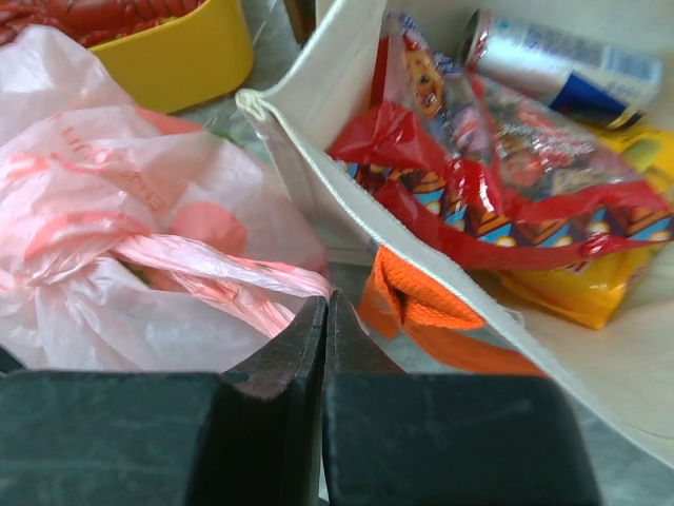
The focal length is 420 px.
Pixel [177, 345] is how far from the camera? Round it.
Around 17 centimeters.
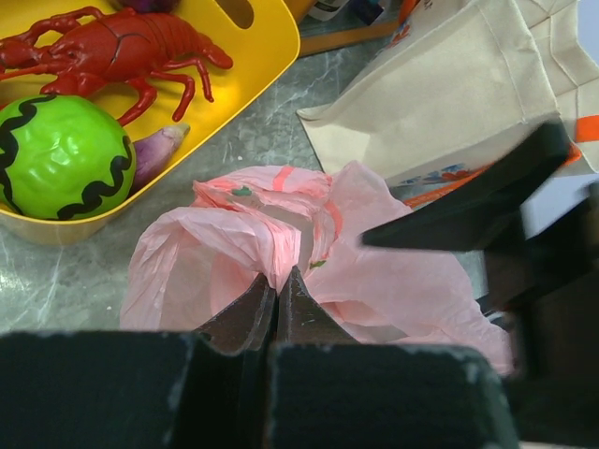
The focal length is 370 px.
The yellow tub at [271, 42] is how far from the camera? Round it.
Around 37 centimeters.
